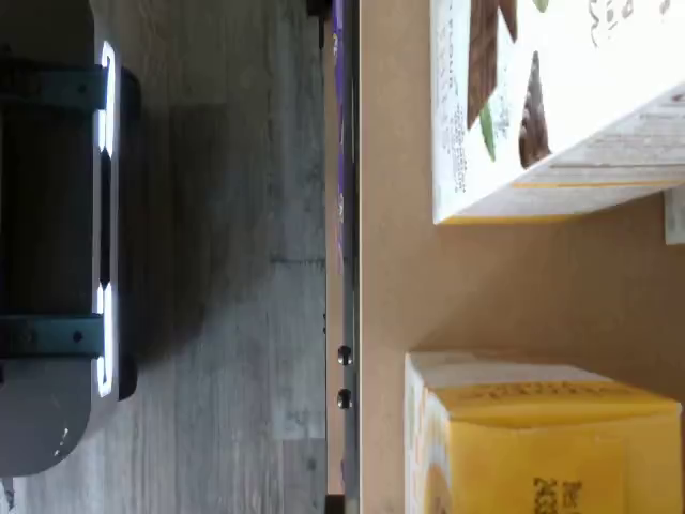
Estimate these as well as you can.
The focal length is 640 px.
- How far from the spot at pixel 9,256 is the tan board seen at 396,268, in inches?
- 19.6 inches.
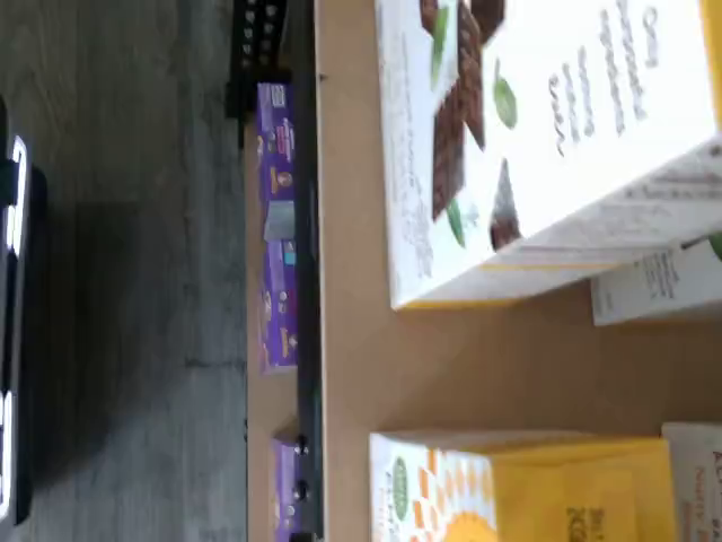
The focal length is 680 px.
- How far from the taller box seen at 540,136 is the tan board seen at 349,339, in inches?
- 5.9 inches.
